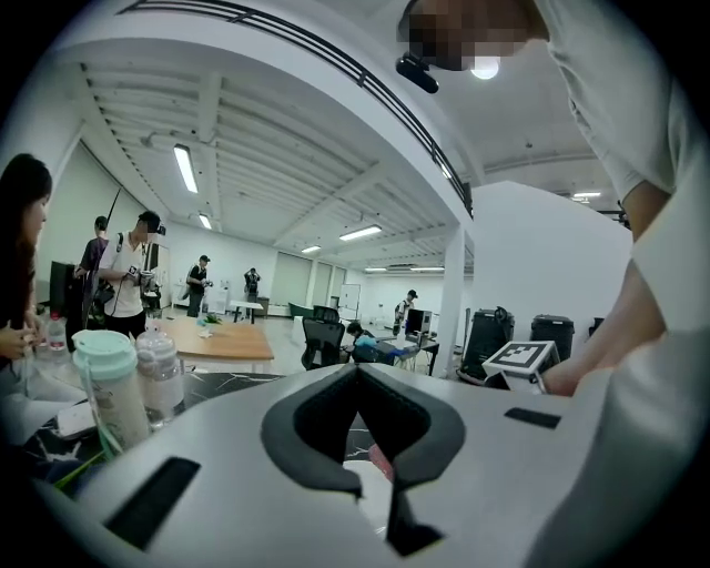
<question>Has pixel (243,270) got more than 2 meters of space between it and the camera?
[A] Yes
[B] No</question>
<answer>A</answer>
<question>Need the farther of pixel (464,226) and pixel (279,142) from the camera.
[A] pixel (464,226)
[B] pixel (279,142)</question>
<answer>A</answer>
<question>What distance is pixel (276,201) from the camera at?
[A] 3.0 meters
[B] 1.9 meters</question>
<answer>A</answer>
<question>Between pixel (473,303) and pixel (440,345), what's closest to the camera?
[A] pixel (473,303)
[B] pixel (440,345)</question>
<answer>B</answer>
